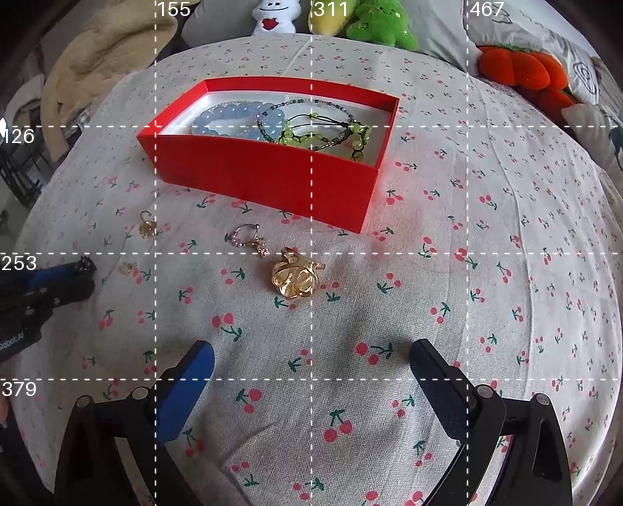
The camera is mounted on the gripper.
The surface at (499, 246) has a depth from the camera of 14.0 centimetres.
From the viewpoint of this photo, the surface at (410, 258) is 13.7 centimetres away.
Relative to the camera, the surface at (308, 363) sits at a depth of 11.3 centimetres.
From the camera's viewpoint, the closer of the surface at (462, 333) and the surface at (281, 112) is the surface at (462, 333).
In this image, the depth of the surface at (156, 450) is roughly 4.0 centimetres.
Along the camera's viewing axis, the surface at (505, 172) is 18.1 centimetres out.
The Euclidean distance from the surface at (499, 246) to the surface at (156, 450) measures 21.9 centimetres.
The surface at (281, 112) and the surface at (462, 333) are 18.3 centimetres apart.
